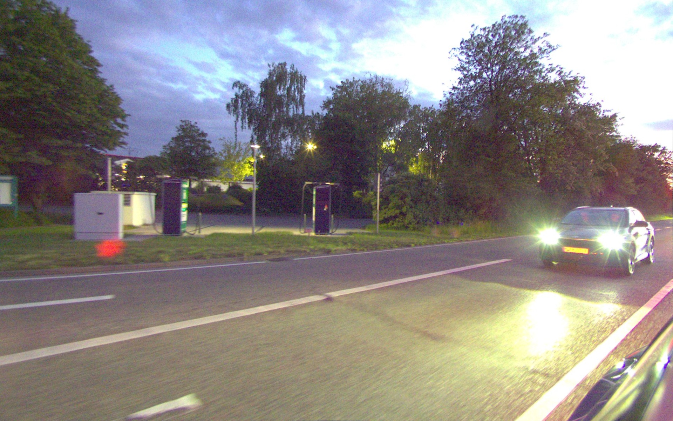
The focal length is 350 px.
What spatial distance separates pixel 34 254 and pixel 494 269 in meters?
11.4

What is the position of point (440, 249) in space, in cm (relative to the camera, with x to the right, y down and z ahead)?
(390, 149, 1251)

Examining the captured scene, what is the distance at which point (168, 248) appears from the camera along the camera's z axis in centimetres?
1004

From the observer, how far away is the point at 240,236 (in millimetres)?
14046

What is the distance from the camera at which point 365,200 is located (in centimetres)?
3919

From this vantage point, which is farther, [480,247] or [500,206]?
[500,206]

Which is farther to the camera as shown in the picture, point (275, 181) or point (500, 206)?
point (275, 181)

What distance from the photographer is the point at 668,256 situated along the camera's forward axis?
11.1 m

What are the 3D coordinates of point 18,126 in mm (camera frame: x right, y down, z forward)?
(-16308, -4021, 18105)

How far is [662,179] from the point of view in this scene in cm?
6959

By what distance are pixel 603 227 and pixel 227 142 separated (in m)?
68.4

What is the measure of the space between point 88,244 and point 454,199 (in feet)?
70.0

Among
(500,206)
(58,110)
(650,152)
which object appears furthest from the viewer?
(650,152)

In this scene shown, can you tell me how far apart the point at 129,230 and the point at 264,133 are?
18502 millimetres

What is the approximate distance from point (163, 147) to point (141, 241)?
3642 cm

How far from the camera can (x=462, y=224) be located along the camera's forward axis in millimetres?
21664

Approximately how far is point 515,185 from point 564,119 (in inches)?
470

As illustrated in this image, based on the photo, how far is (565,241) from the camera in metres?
8.45

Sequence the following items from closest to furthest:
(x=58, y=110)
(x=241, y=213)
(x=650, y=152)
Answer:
(x=58, y=110) < (x=241, y=213) < (x=650, y=152)

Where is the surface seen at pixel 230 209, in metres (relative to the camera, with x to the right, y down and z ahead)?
(-9.24, 0.30, 31.61)

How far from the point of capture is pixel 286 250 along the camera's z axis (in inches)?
421

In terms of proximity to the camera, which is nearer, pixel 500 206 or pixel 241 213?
pixel 500 206

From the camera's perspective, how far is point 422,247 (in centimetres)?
1282
